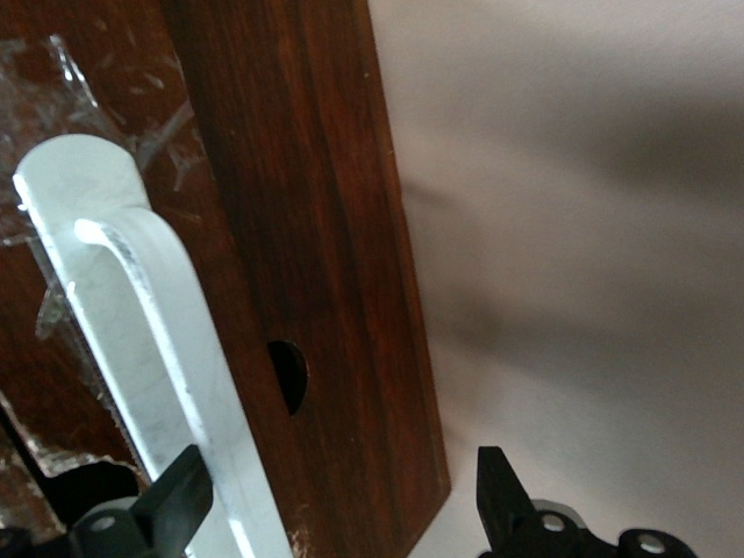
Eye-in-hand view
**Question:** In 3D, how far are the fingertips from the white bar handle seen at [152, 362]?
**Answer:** Looks like 68 millimeters.

